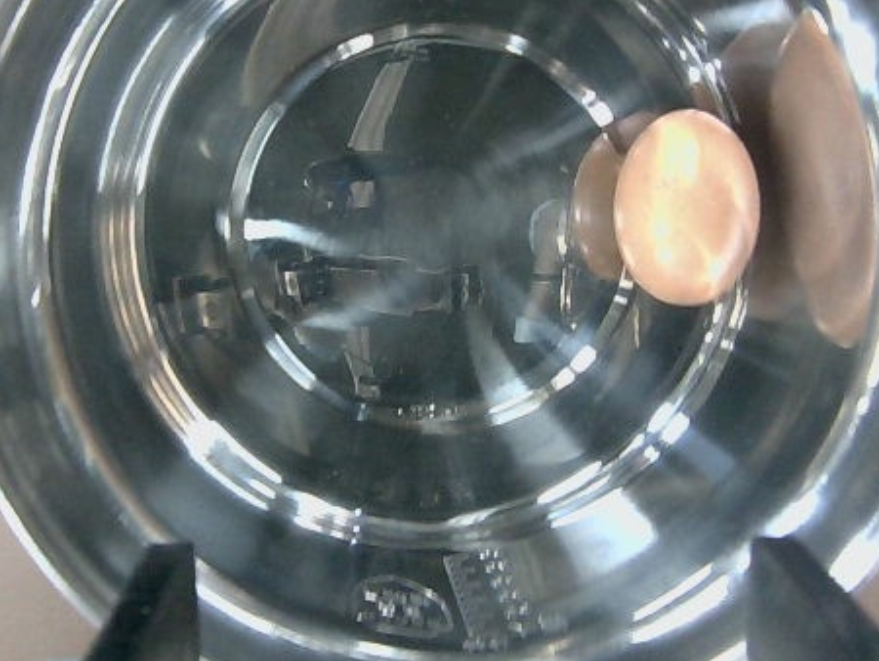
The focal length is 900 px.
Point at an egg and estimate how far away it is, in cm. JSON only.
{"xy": [688, 188], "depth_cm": 26.5}
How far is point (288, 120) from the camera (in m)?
0.286
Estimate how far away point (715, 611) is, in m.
0.224
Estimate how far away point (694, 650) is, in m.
0.219
